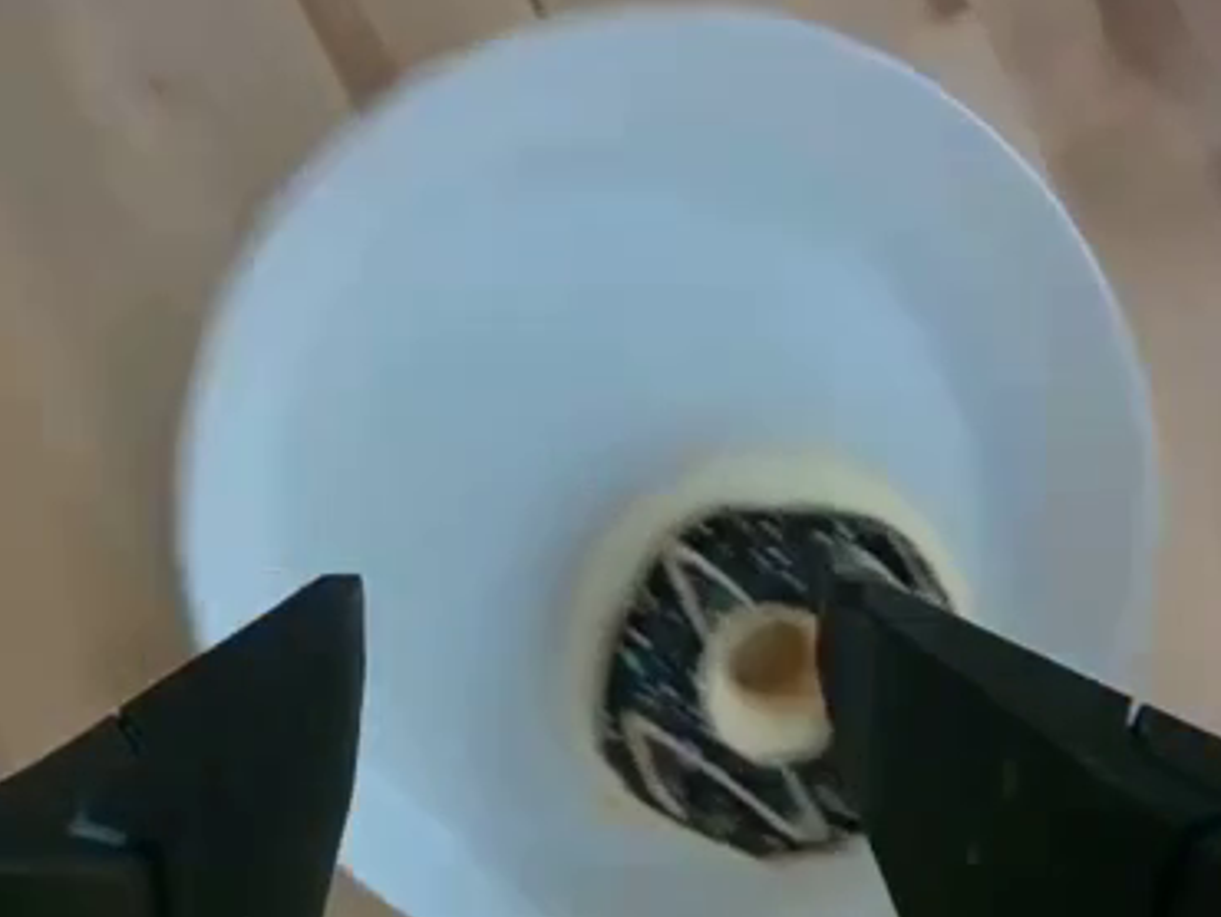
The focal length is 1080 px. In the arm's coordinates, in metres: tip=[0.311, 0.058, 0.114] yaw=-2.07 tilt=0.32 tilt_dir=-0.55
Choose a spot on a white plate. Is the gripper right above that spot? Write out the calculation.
White plate: at (450, 357)
Going straight down, the gripper lands at: (551, 515)
Error right in the picture ≈ -0.022 m
Error up in the picture ≈ 0.034 m
Picture right, in the arm's axes = (cos(yaw), sin(yaw)) = (cos(-2.07), sin(-2.07)) = (-0.479, -0.878)
Picture up, in the arm's axes = (-sin(yaw), cos(yaw)) = (0.878, -0.479)
Move = error right × picture right + error up × picture up = -0.022 × (-0.479, -0.878) + 0.034 × (0.878, -0.479) = (0.040, 0.003) m
Goal = tip + move = (0.311, 0.058) + (0.040, 0.003) = (0.351, 0.061) m
Length of the move = √(0.040² + 0.003²) = 0.040 m
Lined up (within 0.02 m)? 0.040 ≥ 0.02, so no
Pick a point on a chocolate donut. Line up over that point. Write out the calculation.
Chocolate donut: at (760, 681)
Going straight down, the gripper lands at: (551, 515)
Error right in the picture ≈ 0.039 m
Error up in the picture ≈ -0.029 m
Picture right, in the arm's axes = (cos(yaw), sin(yaw)) = (cos(-2.07), sin(-2.07)) = (-0.479, -0.878)
Picture up, in the arm's axes = (-sin(yaw), cos(yaw)) = (0.878, -0.479)
Move = error right × picture right + error up × picture up = 0.039 × (-0.479, -0.878) + (-0.029) × (0.878, -0.479) = (-0.044, -0.020) m
Goal = tip + move = (0.311, 0.058) + (-0.044, -0.020) = (0.267, 0.038) m
Length of the move = √((-0.044)² + (-0.020)²) = 0.048 m
Lined up to begin with (within 0.02 m)? 0.048 ≥ 0.02, so no
